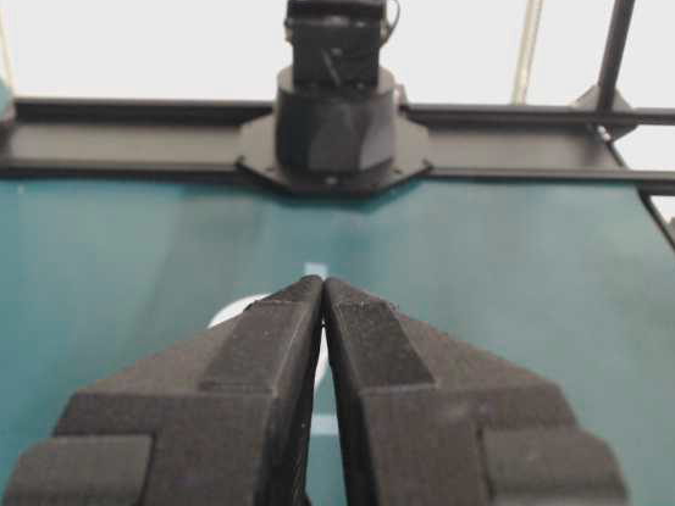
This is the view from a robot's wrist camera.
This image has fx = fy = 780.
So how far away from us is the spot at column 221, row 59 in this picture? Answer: 1286 mm.
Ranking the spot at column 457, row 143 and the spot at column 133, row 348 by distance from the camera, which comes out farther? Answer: The spot at column 457, row 143.
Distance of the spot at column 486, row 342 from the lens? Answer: 589 mm.
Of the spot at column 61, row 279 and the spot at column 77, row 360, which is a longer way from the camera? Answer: The spot at column 61, row 279.
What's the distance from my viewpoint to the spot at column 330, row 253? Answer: 693 mm.
